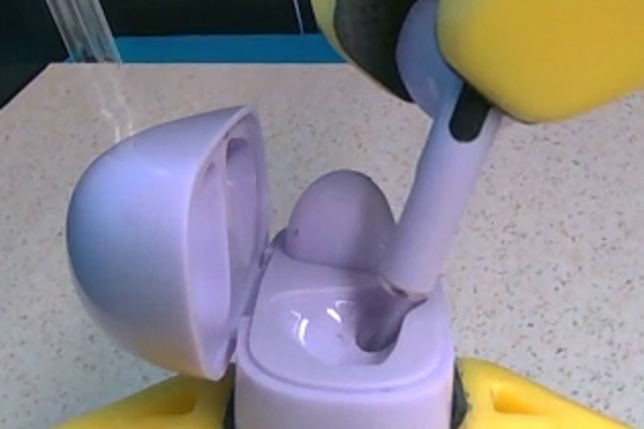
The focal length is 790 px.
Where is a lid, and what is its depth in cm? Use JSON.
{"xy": [165, 226], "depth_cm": 6.5}
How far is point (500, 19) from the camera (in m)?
0.065
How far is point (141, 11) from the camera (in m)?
0.854
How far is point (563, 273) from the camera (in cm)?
46.3
